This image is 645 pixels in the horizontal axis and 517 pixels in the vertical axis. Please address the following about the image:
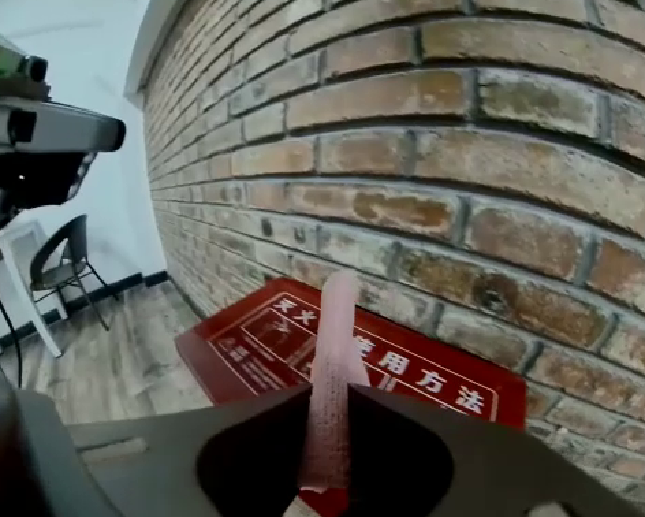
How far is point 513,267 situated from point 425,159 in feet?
0.428

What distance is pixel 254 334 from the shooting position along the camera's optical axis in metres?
0.221

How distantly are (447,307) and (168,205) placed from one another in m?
1.183

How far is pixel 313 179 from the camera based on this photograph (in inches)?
10.87

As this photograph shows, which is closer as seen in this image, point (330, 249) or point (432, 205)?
point (432, 205)

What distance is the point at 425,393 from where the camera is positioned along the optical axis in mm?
140

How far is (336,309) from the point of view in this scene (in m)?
0.113

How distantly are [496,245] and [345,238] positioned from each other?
0.173 meters

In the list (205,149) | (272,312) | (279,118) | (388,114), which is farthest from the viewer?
(205,149)

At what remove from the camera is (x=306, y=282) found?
344 millimetres

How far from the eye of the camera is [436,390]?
0.460 ft

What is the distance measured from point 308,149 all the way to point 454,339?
302mm

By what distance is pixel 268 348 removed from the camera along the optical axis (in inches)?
7.95

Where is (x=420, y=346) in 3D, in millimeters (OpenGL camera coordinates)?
(102, -90, -188)

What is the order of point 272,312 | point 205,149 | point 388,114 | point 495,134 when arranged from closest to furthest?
point 495,134, point 388,114, point 272,312, point 205,149

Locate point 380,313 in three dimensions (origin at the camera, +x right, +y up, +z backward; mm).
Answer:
(77, -73, -260)

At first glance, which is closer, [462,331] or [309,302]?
[462,331]

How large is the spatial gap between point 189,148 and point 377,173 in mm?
629

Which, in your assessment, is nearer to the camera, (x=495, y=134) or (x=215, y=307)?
(x=495, y=134)

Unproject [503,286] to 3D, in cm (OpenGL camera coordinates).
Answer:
(17.1, -2.2, -15.4)

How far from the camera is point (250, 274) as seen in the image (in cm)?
47.5

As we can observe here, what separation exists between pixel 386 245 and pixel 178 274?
1376mm

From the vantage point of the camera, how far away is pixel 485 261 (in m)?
0.162
